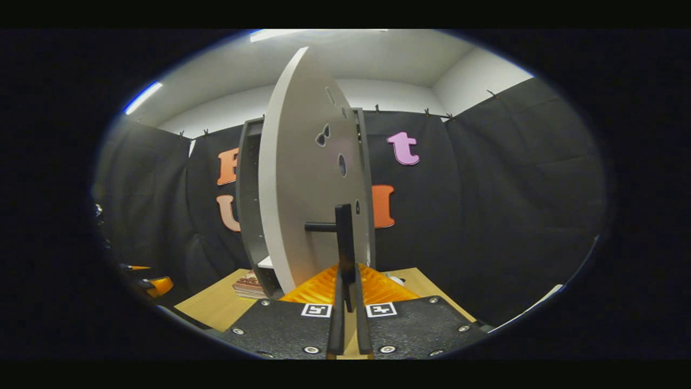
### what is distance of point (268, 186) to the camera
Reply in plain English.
From the viewpoint of this photo, point (268, 186) is 9.2 centimetres away.

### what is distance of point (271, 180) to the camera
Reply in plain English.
From the viewpoint of this photo, point (271, 180) is 9.2 centimetres away.

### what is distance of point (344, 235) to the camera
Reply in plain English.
From the viewpoint of this photo, point (344, 235) is 11.4 centimetres away.

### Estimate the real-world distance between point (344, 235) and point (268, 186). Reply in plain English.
From point (344, 235) to point (268, 186) it is 6.1 centimetres.

